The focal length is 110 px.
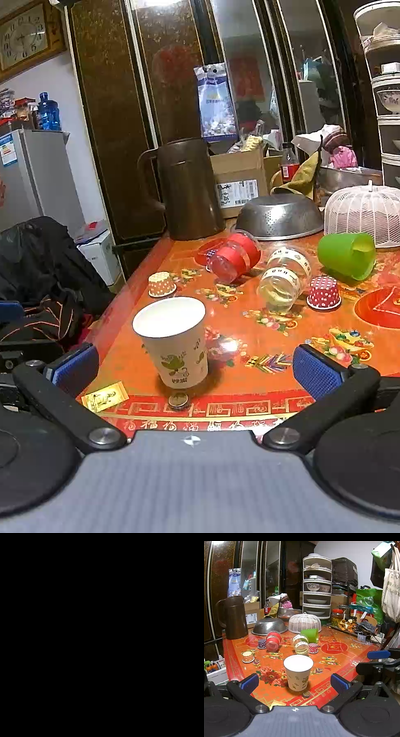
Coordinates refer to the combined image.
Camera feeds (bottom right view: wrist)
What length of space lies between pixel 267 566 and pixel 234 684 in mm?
1496

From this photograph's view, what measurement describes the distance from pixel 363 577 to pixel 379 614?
2.022 ft

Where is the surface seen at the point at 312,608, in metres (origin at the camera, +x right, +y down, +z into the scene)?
(0.087, -0.242, 0.872)

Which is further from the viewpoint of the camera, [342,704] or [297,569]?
[297,569]

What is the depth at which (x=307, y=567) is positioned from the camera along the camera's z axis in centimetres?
74.0

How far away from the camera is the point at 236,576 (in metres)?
0.941

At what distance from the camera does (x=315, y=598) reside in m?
0.845

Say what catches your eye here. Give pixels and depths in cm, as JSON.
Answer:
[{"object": "coin", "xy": [306, 693], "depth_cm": 26.9}, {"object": "red flowered table", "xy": [334, 662], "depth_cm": 42.5}, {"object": "white paper cup", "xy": [298, 673], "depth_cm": 24.2}]

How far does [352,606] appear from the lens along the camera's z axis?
115.1 centimetres

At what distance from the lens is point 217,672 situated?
34.99 inches

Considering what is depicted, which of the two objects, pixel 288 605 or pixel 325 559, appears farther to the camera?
pixel 288 605

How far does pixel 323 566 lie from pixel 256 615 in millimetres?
643

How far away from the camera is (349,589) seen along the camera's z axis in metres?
1.126

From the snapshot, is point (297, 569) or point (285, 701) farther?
point (297, 569)

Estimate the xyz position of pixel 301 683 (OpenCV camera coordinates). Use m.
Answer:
(0.000, 0.106, 0.260)

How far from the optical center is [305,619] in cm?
69.0

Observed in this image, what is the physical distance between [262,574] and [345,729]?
149.6 centimetres

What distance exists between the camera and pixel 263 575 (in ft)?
3.899
